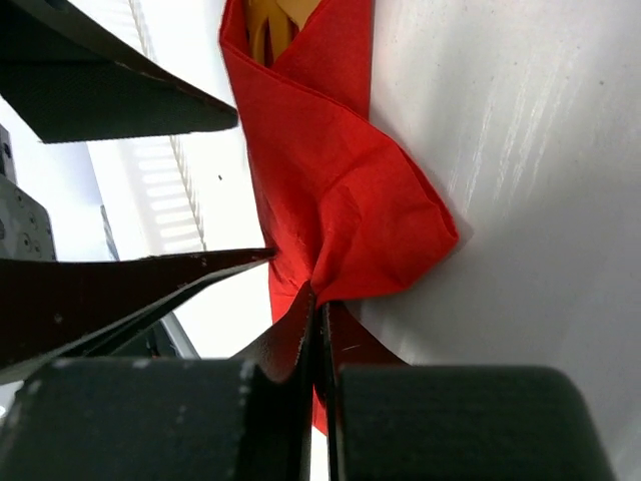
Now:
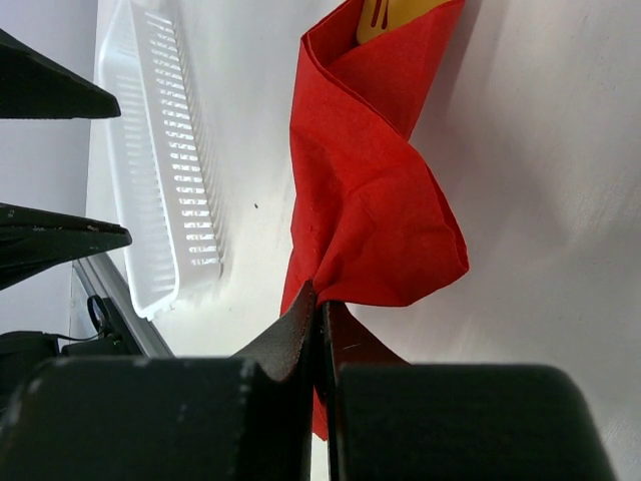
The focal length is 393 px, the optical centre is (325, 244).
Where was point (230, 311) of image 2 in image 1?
[220, 294]
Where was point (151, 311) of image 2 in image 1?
hidden
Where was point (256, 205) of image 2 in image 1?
[221, 177]
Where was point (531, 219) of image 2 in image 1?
[534, 182]
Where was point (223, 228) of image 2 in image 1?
[199, 204]
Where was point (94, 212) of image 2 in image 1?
[110, 189]
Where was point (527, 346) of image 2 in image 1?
hidden
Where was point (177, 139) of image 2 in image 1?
hidden
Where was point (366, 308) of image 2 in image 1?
hidden
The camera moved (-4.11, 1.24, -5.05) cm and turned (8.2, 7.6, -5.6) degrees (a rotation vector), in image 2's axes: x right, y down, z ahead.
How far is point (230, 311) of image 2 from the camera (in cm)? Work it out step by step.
In image 1: (220, 294)
Lens distortion: small
Without the rotation = (220, 294) rotated by (-8.2, -7.6, 5.6) degrees = (150, 342)
Disparity in x = 150 − 230 = -80 px
Pixels from centre = 150 − 325 = -175 px
Depth = (focal length × move right − pixels from centre × move ahead) / disparity = (393 × (-4.11) − (-175) × (-5.05)) / (-80) = (-1615.23 − 883.75) / (-80) = -2498.98 / (-80) = 31.2 cm
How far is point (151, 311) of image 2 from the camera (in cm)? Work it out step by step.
In image 1: hidden, so can't triangulate
Estimated depth ≈ 31.8 cm
